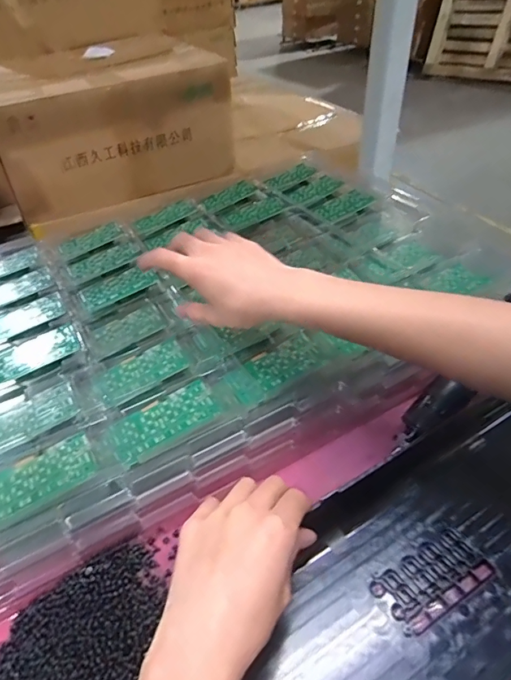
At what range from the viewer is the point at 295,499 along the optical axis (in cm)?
32.9

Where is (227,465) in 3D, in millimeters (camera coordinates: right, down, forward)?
(-25, 104, 387)

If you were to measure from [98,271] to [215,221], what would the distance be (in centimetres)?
18.4

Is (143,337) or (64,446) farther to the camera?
(143,337)

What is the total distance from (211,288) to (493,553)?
11.58 inches

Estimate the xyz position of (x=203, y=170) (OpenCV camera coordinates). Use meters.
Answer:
(-0.137, -0.443, 1.118)

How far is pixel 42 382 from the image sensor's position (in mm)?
432

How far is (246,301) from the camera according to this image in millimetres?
375

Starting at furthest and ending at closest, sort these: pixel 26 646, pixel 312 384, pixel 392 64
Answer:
pixel 392 64
pixel 312 384
pixel 26 646

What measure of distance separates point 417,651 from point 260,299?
0.855ft

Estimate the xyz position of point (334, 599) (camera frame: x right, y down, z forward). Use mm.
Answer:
(54, 183, 345)

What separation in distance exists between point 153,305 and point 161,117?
2.212 ft

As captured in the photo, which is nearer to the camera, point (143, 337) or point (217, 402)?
point (217, 402)

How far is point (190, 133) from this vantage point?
104.9 cm

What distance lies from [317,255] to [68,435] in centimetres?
36.6

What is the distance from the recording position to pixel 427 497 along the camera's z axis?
405mm

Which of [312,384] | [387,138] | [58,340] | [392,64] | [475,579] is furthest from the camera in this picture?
[387,138]

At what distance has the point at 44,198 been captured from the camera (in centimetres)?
98.1

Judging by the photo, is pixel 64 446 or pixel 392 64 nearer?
pixel 64 446

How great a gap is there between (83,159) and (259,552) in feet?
3.145

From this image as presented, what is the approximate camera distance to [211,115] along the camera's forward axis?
104.6 cm

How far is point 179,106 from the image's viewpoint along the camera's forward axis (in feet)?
3.235

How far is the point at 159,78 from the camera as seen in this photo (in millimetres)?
907
